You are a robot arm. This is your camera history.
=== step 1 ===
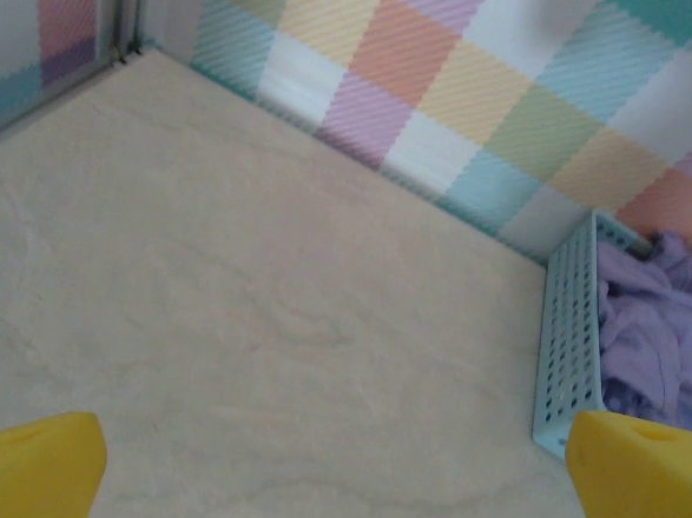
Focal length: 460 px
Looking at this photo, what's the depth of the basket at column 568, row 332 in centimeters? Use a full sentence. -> In this image, the depth of the basket at column 568, row 332 is roughly 44.3 centimeters.
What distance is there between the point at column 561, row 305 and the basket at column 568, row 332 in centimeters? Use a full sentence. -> distance from the point at column 561, row 305 to the basket at column 568, row 332 is roughly 5.0 centimeters
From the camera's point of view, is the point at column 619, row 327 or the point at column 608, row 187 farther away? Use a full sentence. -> As for the point at column 608, row 187 and the point at column 619, row 327, the farther away is the point at column 608, row 187.
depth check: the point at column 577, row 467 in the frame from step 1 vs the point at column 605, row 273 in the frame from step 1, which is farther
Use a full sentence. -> Of the point at column 577, row 467 in the frame from step 1 and the point at column 605, row 273 in the frame from step 1, the one with the larger depth is the point at column 605, row 273 in the frame from step 1.
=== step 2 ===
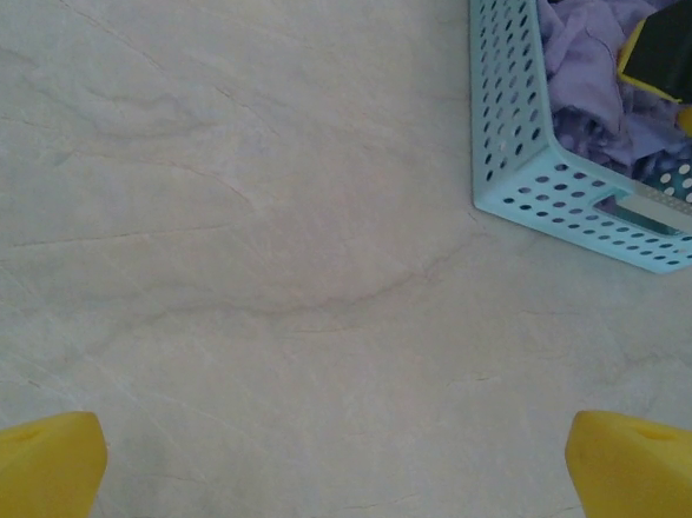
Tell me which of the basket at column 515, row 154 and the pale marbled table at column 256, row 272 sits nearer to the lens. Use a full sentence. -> Of the pale marbled table at column 256, row 272 and the basket at column 515, row 154, the one nearer the lens is the pale marbled table.
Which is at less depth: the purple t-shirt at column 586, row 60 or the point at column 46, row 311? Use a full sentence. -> Of the purple t-shirt at column 586, row 60 and the point at column 46, row 311, the one in front from the camera's view is the point at column 46, row 311.
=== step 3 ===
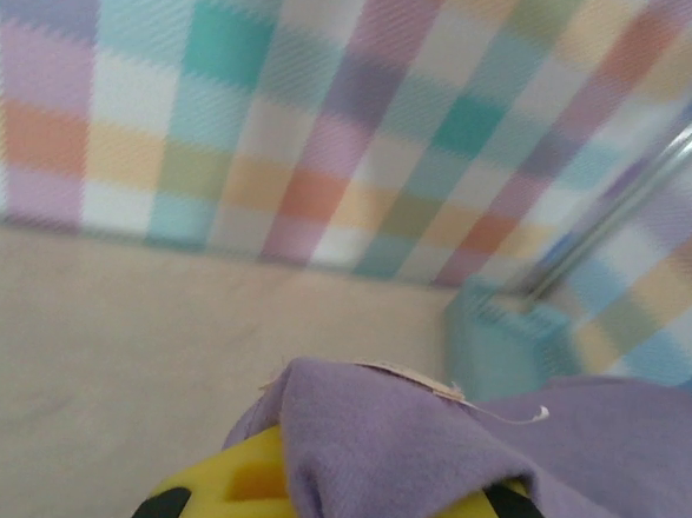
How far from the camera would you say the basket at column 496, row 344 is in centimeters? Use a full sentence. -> From where the picture was taken, the basket at column 496, row 344 is about 82.1 centimeters away.
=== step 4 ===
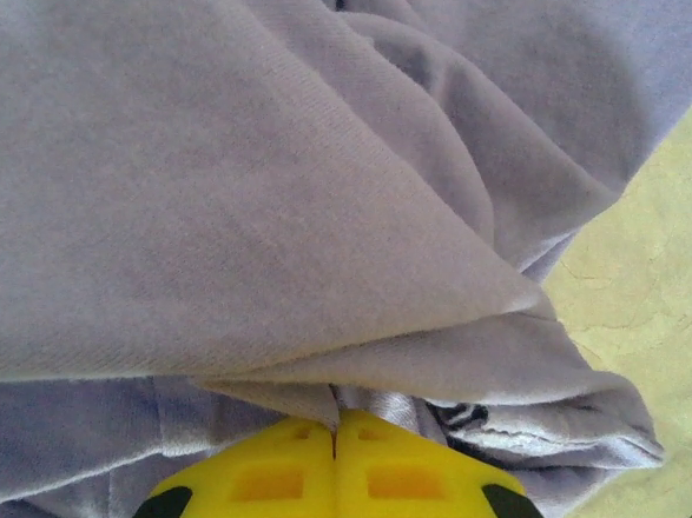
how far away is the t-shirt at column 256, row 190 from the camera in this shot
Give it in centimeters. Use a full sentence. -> The photo places the t-shirt at column 256, row 190 at a depth of 6.5 centimeters.
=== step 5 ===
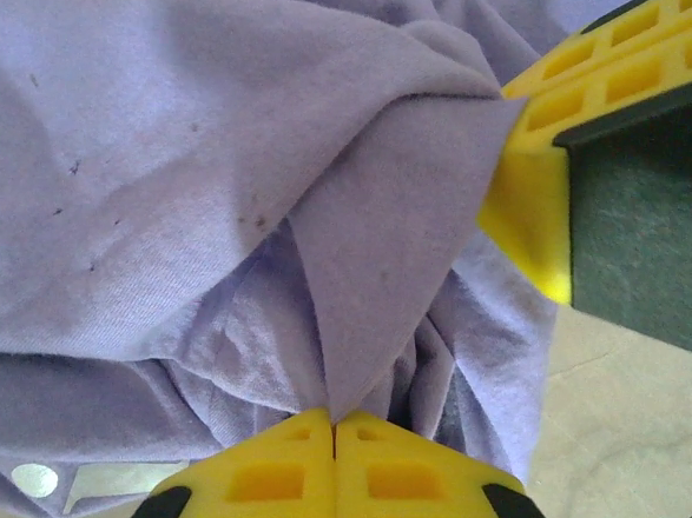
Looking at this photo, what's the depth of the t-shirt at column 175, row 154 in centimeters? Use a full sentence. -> Looking through the camera, the t-shirt at column 175, row 154 is about 9.4 centimeters away.
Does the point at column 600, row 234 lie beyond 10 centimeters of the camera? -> No.
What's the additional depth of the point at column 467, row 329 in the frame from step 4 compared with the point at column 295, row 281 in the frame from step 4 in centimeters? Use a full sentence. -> Measured from the camera, the point at column 467, row 329 in the frame from step 4 sits behind the point at column 295, row 281 in the frame from step 4 by 2.5 centimeters.
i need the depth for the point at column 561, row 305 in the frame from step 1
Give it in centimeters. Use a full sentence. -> The point at column 561, row 305 in the frame from step 1 sits 48.6 centimeters from the camera.
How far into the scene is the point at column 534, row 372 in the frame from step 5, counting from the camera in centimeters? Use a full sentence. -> The point at column 534, row 372 in the frame from step 5 sits 12.5 centimeters from the camera.
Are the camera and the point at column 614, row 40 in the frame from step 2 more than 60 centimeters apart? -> No.
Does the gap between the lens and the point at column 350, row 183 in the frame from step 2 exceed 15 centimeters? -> Yes.
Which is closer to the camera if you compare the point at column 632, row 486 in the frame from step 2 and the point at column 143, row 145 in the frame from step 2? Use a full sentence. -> In the comparison between the point at column 632, row 486 in the frame from step 2 and the point at column 143, row 145 in the frame from step 2, the closer to the camera is the point at column 632, row 486 in the frame from step 2.
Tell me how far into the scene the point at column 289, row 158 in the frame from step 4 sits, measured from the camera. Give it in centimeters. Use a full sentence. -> In camera coordinates, the point at column 289, row 158 in the frame from step 4 has a depth of 6.6 centimeters.
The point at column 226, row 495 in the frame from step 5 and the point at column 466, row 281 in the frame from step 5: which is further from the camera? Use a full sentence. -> In terms of distance to the camera, between the point at column 226, row 495 in the frame from step 5 and the point at column 466, row 281 in the frame from step 5 the larger belongs to the point at column 466, row 281 in the frame from step 5.
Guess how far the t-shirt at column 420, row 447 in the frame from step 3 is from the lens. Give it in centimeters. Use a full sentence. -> From where the picture was taken, the t-shirt at column 420, row 447 in the frame from step 3 is about 6.7 centimeters away.
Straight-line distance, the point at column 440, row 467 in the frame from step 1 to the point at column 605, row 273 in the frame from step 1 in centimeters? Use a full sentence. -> The distance separating the point at column 440, row 467 in the frame from step 1 and the point at column 605, row 273 in the frame from step 1 is roughly 25.7 centimeters.
